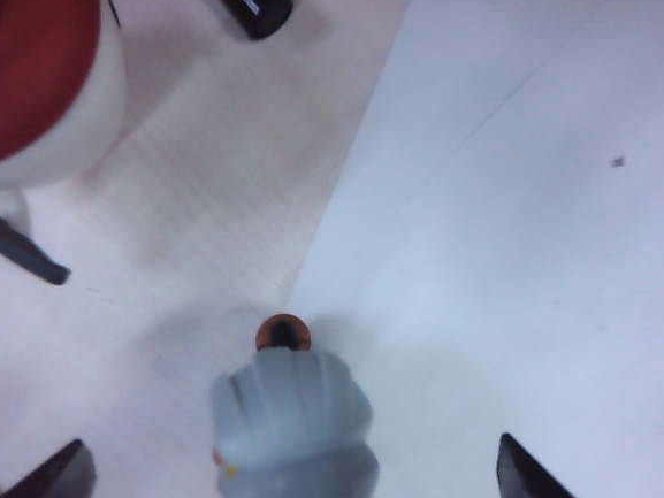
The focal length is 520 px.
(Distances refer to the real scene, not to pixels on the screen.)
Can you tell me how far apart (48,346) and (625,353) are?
0.599 ft

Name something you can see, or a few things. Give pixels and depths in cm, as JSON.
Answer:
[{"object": "doll", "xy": [294, 437], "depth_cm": 10.2}]

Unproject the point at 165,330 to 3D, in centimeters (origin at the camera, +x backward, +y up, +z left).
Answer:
(-16.5, -2.5, 5.2)

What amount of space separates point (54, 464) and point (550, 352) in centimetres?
14.2

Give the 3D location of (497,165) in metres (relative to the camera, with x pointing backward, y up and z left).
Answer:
(-0.174, 0.028, -0.056)

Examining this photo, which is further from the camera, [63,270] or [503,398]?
[503,398]

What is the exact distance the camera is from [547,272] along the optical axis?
0.563 feet

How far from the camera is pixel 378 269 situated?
6.68 inches

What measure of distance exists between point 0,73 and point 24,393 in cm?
10.1

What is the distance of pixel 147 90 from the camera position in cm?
17.2

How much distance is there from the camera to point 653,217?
17.5cm

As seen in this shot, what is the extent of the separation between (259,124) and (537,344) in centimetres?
11.6

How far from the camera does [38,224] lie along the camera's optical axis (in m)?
0.167

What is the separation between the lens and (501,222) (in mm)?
172

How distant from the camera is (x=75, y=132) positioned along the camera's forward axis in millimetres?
122

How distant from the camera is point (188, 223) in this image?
169mm

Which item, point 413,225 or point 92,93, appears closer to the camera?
point 92,93
